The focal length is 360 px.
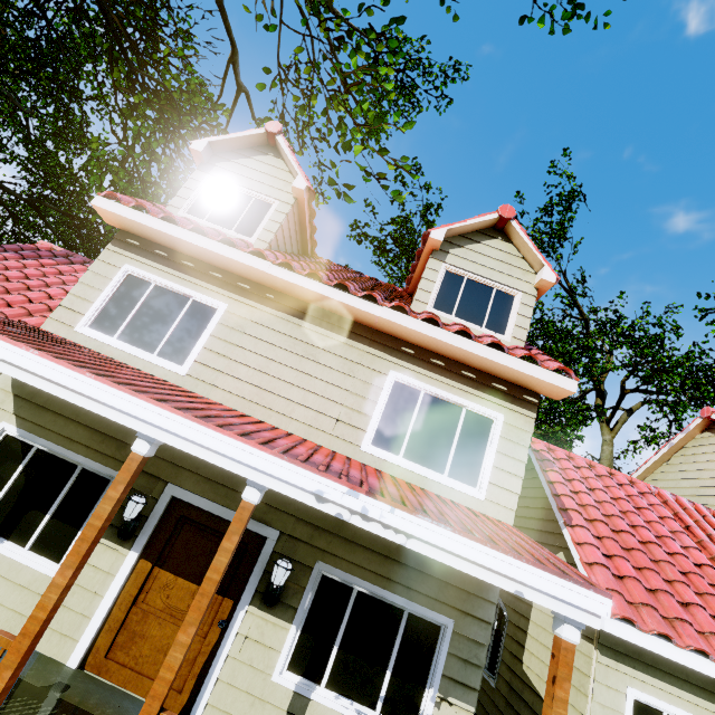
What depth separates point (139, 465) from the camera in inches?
138

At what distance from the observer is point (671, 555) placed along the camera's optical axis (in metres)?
7.11

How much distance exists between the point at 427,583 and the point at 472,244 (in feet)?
19.3

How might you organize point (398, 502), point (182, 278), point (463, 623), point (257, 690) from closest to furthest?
point (398, 502)
point (257, 690)
point (463, 623)
point (182, 278)

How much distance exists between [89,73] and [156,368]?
804 inches

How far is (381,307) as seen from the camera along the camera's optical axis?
19.2ft

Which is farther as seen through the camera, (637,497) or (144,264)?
(637,497)

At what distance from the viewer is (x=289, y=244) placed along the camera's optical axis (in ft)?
25.2

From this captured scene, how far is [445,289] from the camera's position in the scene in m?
6.68

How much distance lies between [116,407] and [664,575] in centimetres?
913

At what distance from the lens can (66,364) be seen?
11.7 ft

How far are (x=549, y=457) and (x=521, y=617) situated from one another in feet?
11.6

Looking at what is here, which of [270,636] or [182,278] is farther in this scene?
[182,278]

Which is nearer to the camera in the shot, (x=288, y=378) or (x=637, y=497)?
(x=288, y=378)

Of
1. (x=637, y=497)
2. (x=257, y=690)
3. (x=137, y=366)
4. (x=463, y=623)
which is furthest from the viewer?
(x=637, y=497)

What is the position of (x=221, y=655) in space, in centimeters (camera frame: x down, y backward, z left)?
(372, -446, 169)

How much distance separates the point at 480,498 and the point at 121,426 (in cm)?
550

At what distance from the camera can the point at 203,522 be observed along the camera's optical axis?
502 centimetres

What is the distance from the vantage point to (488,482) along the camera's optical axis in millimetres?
5477

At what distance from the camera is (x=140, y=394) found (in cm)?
353

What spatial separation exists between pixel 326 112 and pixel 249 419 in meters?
8.71

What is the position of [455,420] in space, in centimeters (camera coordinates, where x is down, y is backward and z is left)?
(103, -582, -159)

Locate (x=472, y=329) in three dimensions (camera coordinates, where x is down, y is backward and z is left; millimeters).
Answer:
(-507, -6363, -2038)
